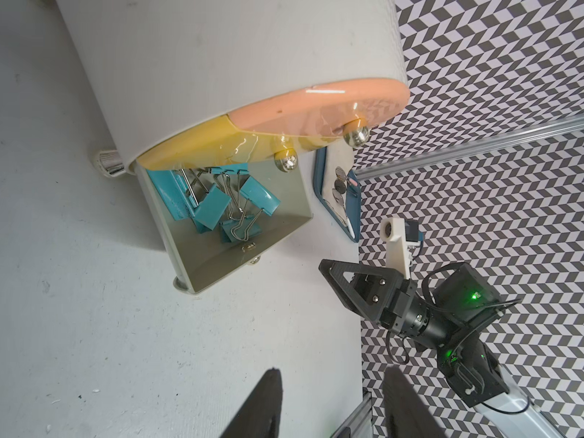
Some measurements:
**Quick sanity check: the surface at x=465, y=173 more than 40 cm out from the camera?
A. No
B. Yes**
B

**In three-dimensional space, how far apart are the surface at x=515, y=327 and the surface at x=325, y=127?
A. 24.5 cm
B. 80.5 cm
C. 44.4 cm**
B

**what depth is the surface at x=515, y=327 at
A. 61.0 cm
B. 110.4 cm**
A

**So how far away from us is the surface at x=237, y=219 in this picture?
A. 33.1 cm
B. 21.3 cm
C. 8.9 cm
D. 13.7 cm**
A

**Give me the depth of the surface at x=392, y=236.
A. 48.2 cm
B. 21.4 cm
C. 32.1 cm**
C

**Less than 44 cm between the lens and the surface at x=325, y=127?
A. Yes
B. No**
A

